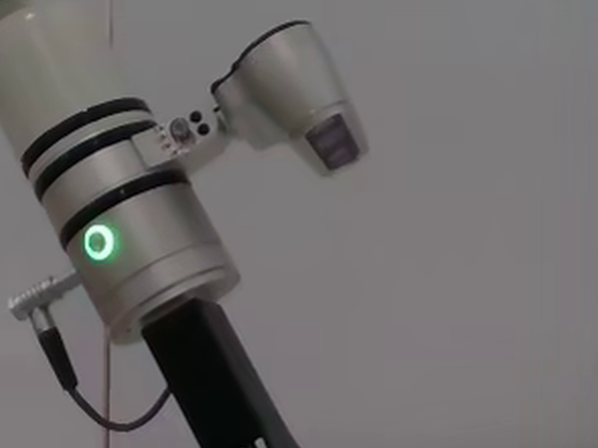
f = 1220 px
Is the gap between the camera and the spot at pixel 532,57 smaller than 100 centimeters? Yes.
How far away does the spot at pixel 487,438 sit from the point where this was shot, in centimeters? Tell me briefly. Roughly 88.3 centimeters.
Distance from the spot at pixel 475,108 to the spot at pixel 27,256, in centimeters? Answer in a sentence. My estimate is 31.7 centimeters.
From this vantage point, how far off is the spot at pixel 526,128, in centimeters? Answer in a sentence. The depth is 85.2 centimeters.
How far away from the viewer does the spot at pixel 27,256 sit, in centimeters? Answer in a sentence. The camera is 79.0 centimeters from the spot at pixel 27,256.
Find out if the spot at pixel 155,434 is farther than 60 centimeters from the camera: Yes.
